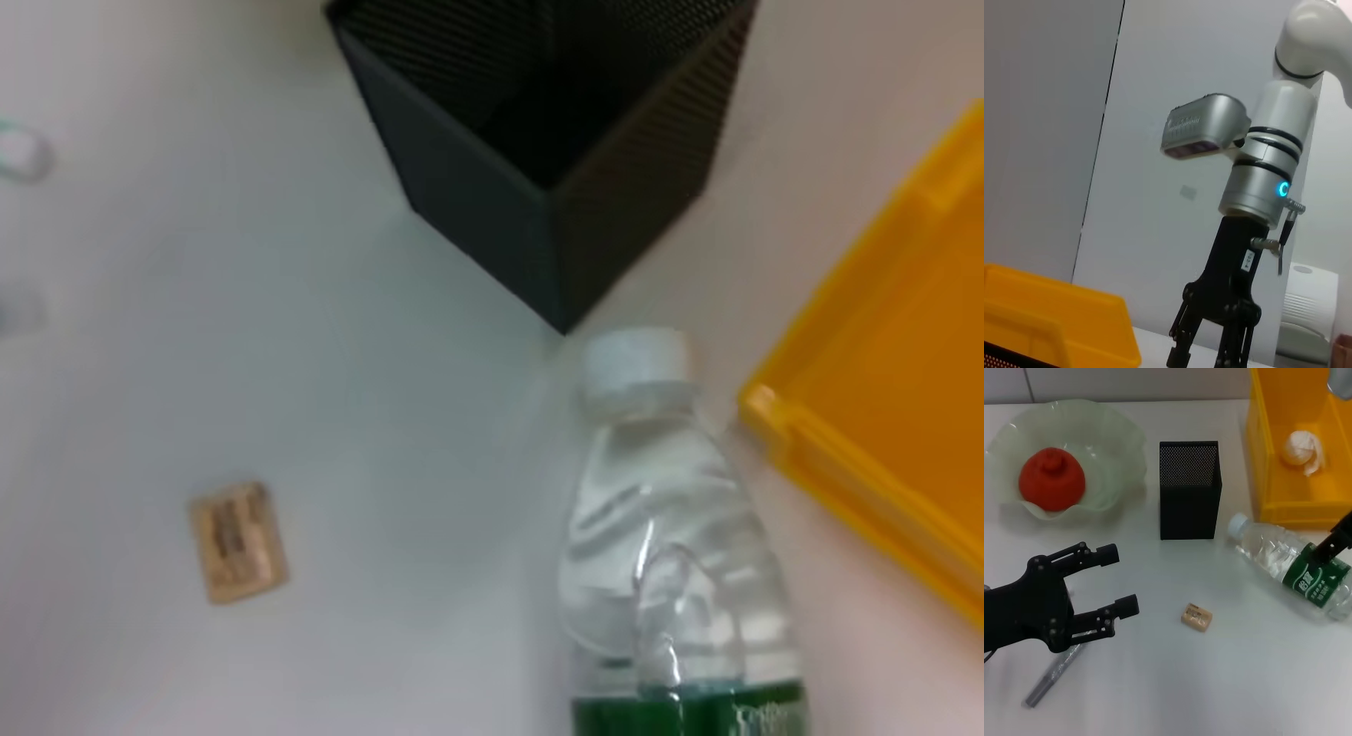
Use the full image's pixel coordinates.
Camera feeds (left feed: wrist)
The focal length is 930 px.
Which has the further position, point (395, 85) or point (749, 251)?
point (749, 251)

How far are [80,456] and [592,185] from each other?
19.1 cm

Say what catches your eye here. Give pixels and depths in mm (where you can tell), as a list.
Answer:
- bottle [664, 603]: 230 mm
- trash can [894, 462]

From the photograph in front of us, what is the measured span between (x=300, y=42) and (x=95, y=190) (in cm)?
8.9

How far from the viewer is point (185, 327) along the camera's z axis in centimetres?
31.1

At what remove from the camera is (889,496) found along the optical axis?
8.57 inches

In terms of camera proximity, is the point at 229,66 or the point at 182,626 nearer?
the point at 182,626

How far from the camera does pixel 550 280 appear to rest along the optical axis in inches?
10.01

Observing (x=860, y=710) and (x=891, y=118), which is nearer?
(x=860, y=710)

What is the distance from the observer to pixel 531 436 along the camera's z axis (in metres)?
0.290

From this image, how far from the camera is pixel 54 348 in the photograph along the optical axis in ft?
1.026

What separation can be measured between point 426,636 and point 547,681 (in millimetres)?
38

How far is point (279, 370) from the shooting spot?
0.304 meters

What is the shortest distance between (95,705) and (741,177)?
0.850ft

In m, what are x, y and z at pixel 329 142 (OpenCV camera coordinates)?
(-0.060, -0.080, 0.326)

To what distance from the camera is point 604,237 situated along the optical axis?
0.827ft

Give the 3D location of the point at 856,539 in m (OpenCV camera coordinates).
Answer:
(0.103, 0.050, 0.272)

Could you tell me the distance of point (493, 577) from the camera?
279 mm
